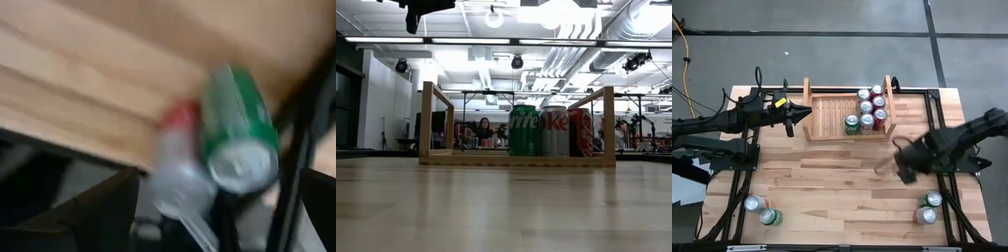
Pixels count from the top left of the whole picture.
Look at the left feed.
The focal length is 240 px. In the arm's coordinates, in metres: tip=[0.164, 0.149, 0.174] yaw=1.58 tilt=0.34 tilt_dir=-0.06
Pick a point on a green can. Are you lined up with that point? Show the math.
Green can: pixel (238, 135)
Where the gripper would land: (217, 38)
Error right in the image ≈ 0.016 m
Error up in the image ≈ -0.038 m
Image right, in the arm's axes = (cos(yaw), sin(yaw)) = (cos(1.58), sin(1.58)) = (-0.009, 1.000)
Image up, in the arm's axes = (-sin(yaw), cos(yaw)) = (-1.000, -0.009)
Move = error right × image right + error up × image up = 0.016 × (-0.009, 1.000) + (-0.038) × (-1.000, -0.009) = (0.038, 0.016) m
Goal = tip + move = (0.164, 0.149) + (0.038, 0.016) = (0.202, 0.165) m
Length of the move = √(0.038² + 0.016²) = 0.041 m
Lined up (within 0.02 m)? 0.041 ≥ 0.02, so no
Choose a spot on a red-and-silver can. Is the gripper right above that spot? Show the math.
Red-and-silver can: pixel (176, 172)
Where the gripper would land: (217, 38)
Error right in the image ≈ -0.037 m
Error up in the image ≈ -0.084 m
Image right, in the arm's axes = (cos(yaw), sin(yaw)) = (cos(1.58), sin(1.58)) = (-0.009, 1.000)
Image up, in the arm's axes = (-sin(yaw), cos(yaw)) = (-1.000, -0.009)
Move = error right × image right + error up × image up = -0.037 × (-0.009, 1.000) + (-0.084) × (-1.000, -0.009) = (0.084, -0.036) m
Goal = tip + move = (0.164, 0.149) + (0.084, -0.036) = (0.248, 0.113) m
Length of the move = √(0.084² + (-0.036)²) = 0.091 m
Lined up (within 0.02 m)? 0.091 ≥ 0.02, so no
